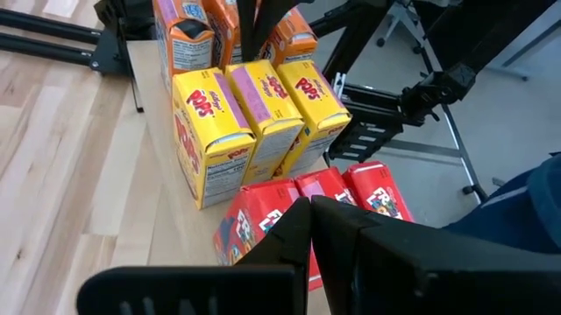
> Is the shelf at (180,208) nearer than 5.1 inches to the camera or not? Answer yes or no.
No
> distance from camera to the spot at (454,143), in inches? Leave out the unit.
80.8
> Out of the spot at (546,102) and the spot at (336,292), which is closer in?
spot at (336,292)
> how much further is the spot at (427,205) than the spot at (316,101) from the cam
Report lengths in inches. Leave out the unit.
56.2
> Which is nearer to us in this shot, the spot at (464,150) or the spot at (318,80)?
spot at (318,80)
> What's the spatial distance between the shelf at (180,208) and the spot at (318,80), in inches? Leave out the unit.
7.4
